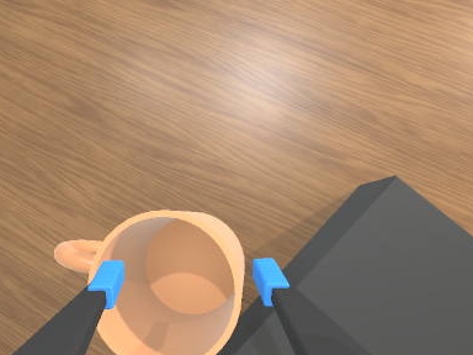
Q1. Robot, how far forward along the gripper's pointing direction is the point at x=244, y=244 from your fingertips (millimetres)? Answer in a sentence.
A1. The gripper's remaining advance to be level with the point at x=244, y=244 is 119 mm.

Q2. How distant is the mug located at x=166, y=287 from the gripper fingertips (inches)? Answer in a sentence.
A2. Measured from the fingertips, the mug located at x=166, y=287 is 5.3 in away.

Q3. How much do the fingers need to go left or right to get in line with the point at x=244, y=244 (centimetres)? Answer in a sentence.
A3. In the left-right direction, the point at x=244, y=244 is displaced from the claw by 3.9 cm to the right.

